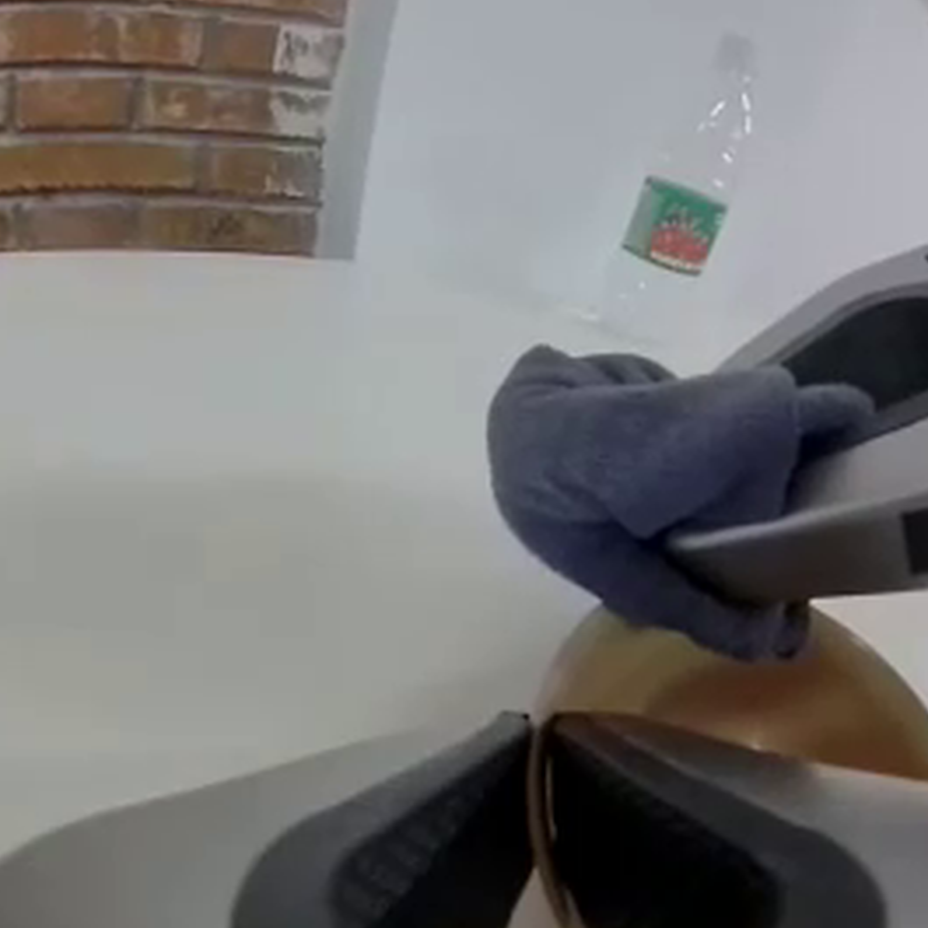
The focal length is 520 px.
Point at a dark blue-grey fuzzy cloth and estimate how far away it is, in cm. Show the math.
Pixel: (611, 453)
Endpoints: (487, 431), (772, 516)
Apparent span = √((772 - 487)² + (516 - 431)²) = 297 px
Real span ≈ 6.1 cm
Depth = focal length × real span / apparent span = 520 × 6.1 / 297 = 10.7 cm
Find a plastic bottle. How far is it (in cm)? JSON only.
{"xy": [660, 260], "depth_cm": 34.5}
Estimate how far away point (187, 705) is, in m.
0.116
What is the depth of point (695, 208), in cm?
32.5
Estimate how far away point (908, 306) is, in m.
0.117
